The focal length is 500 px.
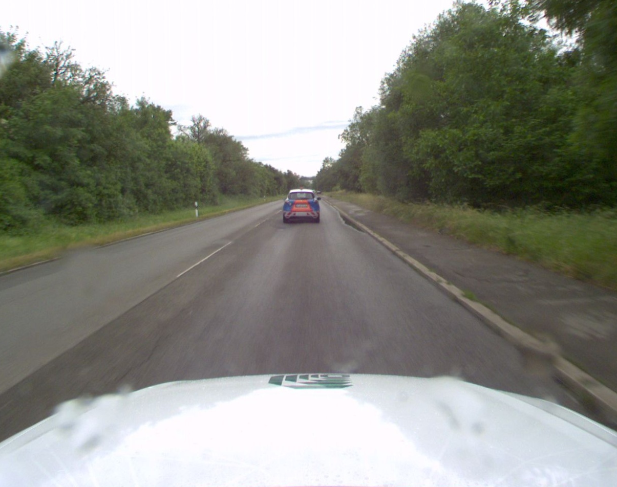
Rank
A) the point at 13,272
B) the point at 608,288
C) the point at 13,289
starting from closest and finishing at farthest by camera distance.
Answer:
the point at 608,288 < the point at 13,289 < the point at 13,272

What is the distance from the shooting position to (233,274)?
8.85 metres

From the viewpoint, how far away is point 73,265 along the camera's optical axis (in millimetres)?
11246

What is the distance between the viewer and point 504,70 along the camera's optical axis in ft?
54.5

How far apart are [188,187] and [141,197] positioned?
979cm

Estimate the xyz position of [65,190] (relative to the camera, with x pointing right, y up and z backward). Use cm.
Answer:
(-1150, 251, -2309)

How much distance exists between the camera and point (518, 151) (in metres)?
13.9

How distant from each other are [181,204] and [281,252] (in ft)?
98.1

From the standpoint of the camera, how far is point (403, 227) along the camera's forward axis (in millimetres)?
17568

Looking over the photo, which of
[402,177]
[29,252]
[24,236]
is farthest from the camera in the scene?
[402,177]

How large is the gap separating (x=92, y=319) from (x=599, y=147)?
693cm

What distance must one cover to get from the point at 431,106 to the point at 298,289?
13.1 meters

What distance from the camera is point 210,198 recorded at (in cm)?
5301

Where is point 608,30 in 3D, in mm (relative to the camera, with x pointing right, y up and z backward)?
(3252, 2282, -5204)

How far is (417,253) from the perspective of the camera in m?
10.9

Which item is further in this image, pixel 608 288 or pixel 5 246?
pixel 5 246

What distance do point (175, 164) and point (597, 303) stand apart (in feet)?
128

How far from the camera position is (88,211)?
23236 millimetres

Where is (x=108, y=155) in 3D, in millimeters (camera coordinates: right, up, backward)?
(-10962, 4775, -26561)

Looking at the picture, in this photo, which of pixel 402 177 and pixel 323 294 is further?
pixel 402 177

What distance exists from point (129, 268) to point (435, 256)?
20.6ft

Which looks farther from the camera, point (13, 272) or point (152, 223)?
point (152, 223)

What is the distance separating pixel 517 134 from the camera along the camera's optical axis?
49.0 feet
